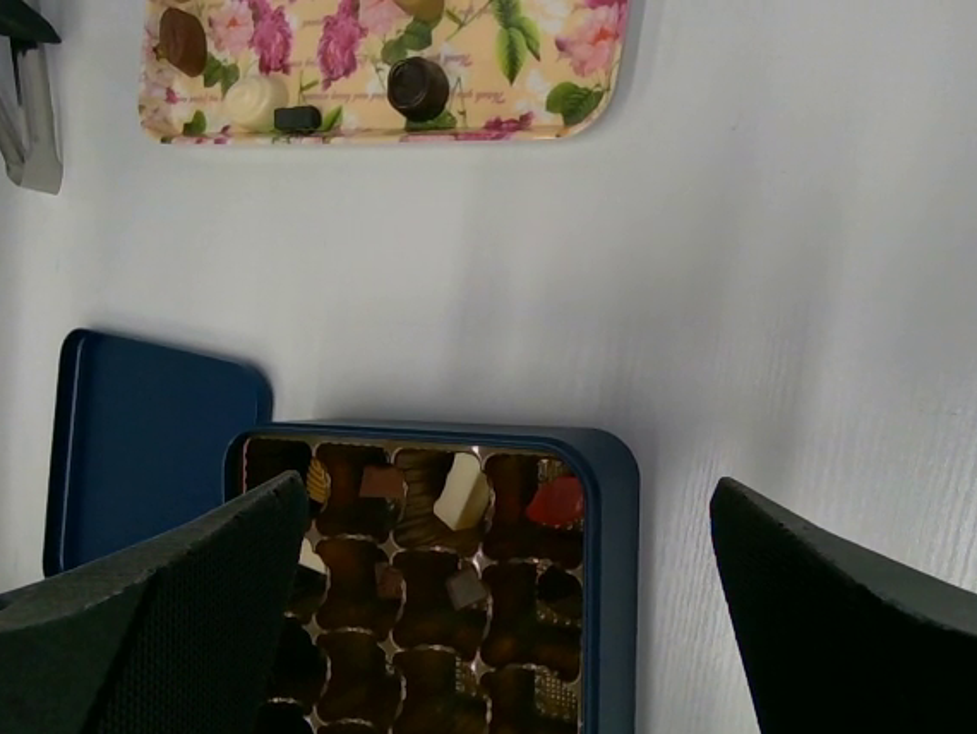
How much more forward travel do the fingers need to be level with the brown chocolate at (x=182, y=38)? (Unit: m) 0.32
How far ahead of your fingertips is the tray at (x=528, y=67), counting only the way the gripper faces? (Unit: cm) 23
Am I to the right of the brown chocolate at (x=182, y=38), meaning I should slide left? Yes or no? yes
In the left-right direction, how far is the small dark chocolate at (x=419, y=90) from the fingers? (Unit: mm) 44 left
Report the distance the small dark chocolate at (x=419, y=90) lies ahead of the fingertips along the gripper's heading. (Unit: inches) 9
